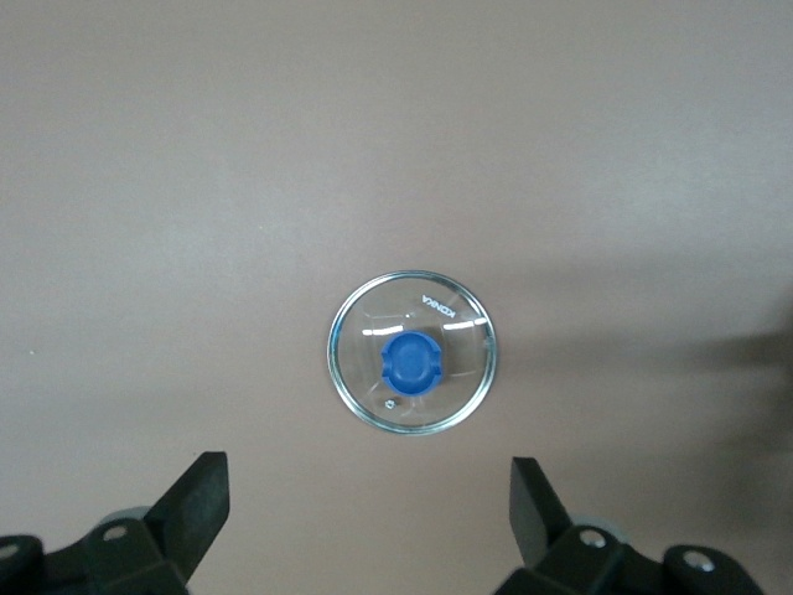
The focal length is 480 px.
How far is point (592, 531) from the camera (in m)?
0.107
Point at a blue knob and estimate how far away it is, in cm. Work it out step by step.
Position in the image: (411, 353)
Endpoints: (411, 331), (411, 396)
Span in the image = 396 - 331 = 65 px
Actual span ~ 6.0 cm
Depth = focal length * actual span / span in the image = 480 * 6.0 / 65 = 44.3 cm
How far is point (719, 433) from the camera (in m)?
0.497
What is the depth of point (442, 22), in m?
0.467
